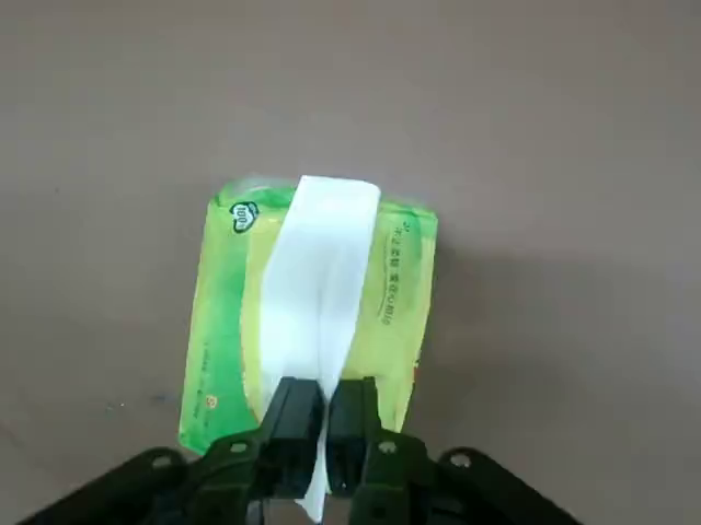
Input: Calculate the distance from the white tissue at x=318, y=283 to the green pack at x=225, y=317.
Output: 1.9 inches
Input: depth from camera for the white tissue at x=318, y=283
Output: 6.5 inches
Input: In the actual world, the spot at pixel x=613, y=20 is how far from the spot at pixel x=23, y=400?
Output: 15.7 inches
